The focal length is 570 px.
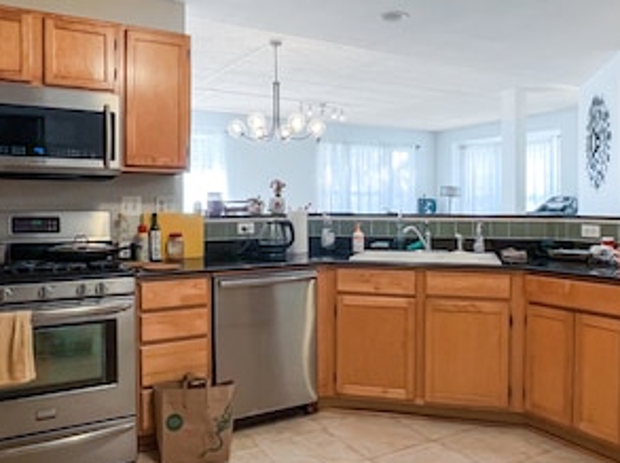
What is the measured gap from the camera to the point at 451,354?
3173mm

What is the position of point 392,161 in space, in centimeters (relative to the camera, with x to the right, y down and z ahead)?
(151, -128, 1022)

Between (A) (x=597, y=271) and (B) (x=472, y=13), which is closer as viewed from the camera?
(A) (x=597, y=271)

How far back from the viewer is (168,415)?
107 inches

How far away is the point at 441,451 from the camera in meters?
2.84

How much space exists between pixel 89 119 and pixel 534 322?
2552 millimetres

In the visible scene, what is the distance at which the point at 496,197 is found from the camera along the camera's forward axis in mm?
9432

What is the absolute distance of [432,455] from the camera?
279cm

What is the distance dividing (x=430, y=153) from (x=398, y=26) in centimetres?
677

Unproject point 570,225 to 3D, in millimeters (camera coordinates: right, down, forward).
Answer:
(1557, -44, 3350)

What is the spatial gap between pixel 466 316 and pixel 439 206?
6985 mm

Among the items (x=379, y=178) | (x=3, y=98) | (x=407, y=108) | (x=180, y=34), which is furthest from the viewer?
(x=379, y=178)

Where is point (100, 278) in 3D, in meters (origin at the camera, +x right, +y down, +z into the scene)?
(-0.96, 0.21, 2.67)

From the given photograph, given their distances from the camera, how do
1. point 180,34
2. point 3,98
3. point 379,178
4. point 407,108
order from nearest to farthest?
point 3,98 < point 180,34 < point 407,108 < point 379,178

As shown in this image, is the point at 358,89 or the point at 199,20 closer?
the point at 199,20

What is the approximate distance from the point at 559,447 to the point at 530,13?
2.59 m

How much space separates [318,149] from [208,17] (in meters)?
5.73

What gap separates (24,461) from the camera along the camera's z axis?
8.19 feet

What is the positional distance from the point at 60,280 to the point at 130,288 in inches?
12.1

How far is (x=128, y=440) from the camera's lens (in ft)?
8.93

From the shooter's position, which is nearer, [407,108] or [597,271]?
[597,271]

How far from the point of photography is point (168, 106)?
3252 millimetres

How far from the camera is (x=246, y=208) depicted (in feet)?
12.6
